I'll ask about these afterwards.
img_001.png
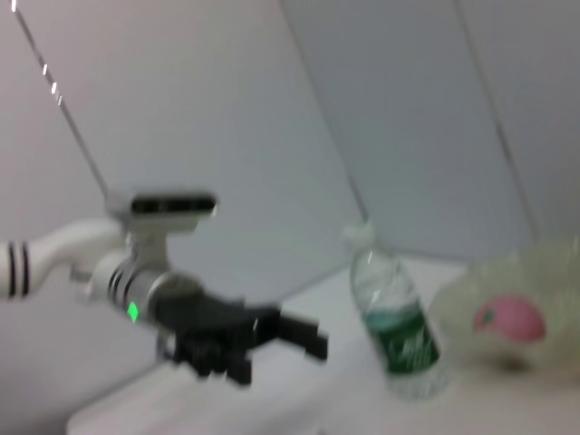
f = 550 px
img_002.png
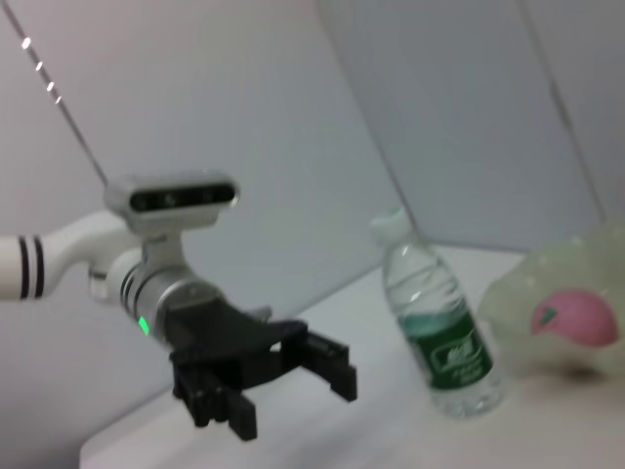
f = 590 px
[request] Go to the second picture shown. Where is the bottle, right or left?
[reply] right
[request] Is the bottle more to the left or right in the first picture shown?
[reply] right
